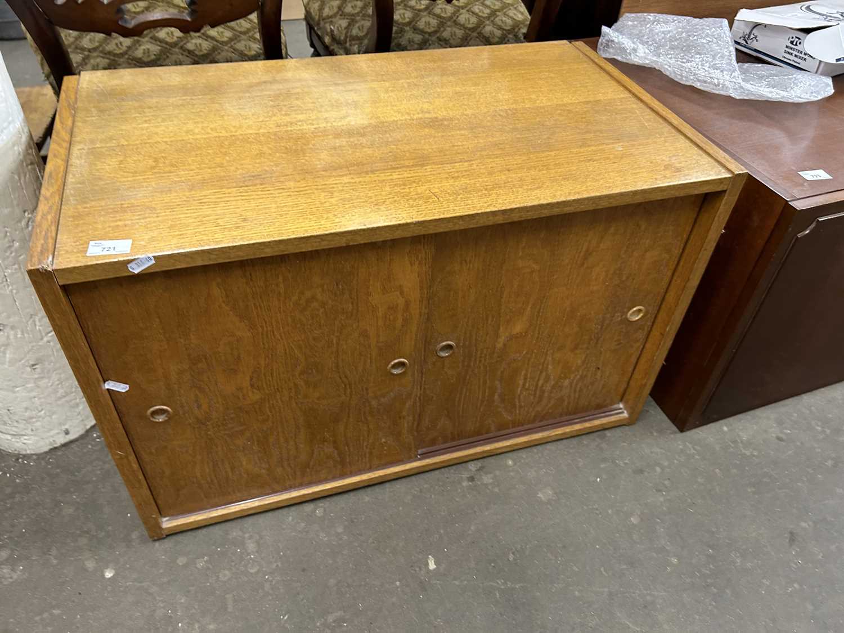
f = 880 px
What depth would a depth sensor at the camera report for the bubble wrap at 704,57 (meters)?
1.49 metres

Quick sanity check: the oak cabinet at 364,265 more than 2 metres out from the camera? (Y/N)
N

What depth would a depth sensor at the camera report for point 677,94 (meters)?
1.41 metres

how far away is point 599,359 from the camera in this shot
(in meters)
1.37 metres

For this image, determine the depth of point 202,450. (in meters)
1.22 metres

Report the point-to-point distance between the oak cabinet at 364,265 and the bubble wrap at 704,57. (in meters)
0.78 metres

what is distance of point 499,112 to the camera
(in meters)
1.22 metres

